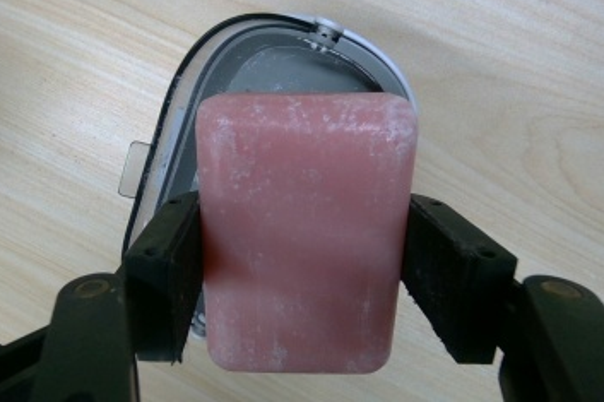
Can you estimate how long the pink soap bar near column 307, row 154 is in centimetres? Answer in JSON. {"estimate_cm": 6.6}
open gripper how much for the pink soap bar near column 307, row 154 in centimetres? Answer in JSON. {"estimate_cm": 4.6}
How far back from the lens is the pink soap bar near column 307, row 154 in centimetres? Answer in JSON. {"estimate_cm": 7.8}
